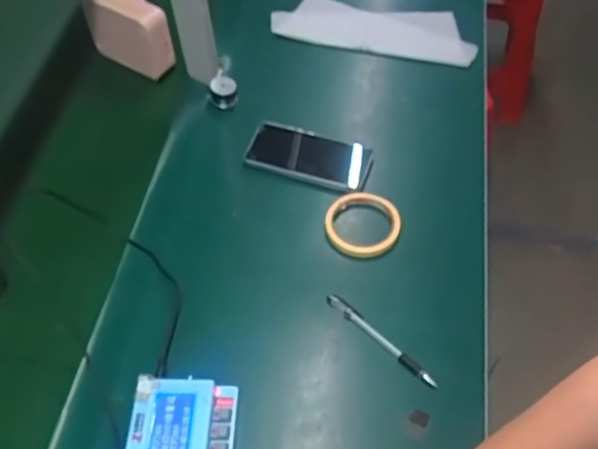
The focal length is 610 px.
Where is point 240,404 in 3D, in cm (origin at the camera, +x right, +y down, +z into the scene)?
(-6.2, 19.2, 63.6)

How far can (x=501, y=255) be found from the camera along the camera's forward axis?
1.697 m

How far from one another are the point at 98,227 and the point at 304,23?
0.518 meters

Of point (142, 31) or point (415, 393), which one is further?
point (142, 31)

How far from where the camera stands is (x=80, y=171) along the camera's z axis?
41.97 inches

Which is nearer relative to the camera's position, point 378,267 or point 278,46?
point 378,267

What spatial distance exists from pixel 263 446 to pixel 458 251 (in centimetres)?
35.5

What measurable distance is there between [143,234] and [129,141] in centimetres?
34.0

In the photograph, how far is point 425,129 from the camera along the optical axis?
91.4 cm

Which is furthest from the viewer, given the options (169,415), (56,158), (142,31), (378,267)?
(56,158)

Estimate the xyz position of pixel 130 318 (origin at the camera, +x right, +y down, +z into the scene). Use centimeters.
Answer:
(-18.1, 10.3, 66.7)

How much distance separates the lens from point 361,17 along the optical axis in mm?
1047

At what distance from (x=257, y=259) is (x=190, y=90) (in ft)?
1.182

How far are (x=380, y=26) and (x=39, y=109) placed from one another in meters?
0.572

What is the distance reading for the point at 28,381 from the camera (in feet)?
2.207

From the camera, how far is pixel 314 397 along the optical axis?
0.642 metres

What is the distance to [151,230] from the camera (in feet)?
2.498

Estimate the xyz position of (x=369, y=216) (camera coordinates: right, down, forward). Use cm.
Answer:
(9.3, -0.9, 79.0)

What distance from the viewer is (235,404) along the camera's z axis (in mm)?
617

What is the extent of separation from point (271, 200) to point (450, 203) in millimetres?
245

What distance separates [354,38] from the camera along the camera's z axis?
1098mm

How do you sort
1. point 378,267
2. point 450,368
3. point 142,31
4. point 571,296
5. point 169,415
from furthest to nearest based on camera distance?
point 571,296 → point 142,31 → point 378,267 → point 450,368 → point 169,415
